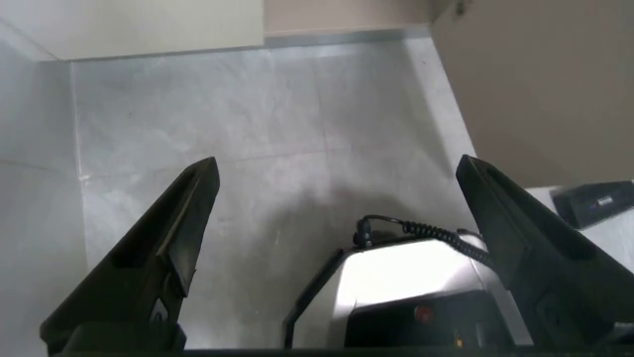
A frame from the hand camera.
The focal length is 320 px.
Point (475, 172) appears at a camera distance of thirteen centimetres.
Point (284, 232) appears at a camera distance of seventy-four centimetres.
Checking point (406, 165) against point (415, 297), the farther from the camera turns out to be point (406, 165).
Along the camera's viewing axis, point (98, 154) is seventy centimetres out.
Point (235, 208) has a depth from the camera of seventy-three centimetres.
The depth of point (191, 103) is seventy-four centimetres.
